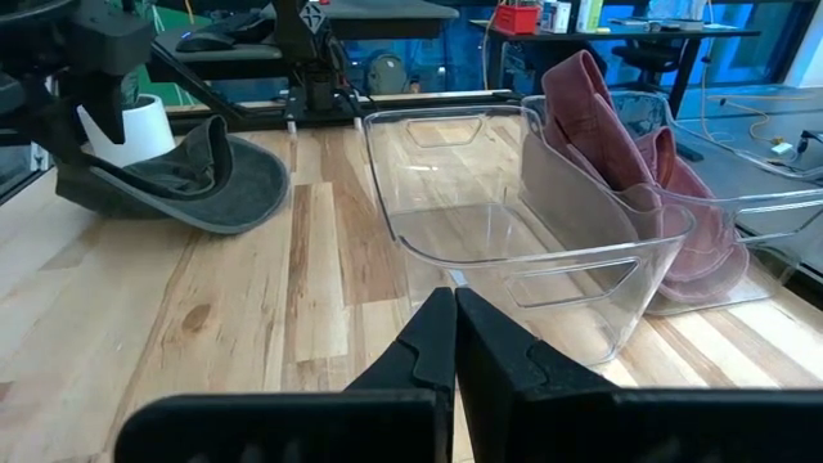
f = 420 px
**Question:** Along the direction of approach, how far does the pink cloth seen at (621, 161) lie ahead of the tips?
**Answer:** 206 millimeters.

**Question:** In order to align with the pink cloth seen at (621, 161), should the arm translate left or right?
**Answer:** Right.

